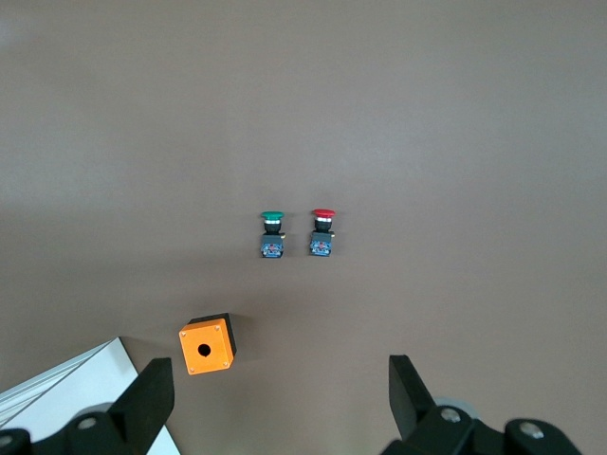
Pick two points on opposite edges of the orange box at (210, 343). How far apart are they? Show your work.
Actual size ≈ 8.6 cm
Edge pixels: (182, 349), (233, 339)
Size in pixels = sqrt((233 - 182)^2 + (349 - 339)^2) = 52 px
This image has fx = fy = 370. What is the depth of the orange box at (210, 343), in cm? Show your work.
Depth = focal length * actual size / size in pixels = 370 * 8.6 / 52 = 61.2 cm
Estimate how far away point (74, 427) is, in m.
0.102
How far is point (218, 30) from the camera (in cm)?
62.2
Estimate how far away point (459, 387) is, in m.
0.680
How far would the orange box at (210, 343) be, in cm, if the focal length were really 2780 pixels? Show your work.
Depth = focal length * actual size / size in pixels = 2780 * 8.6 / 52 = 459.8 cm
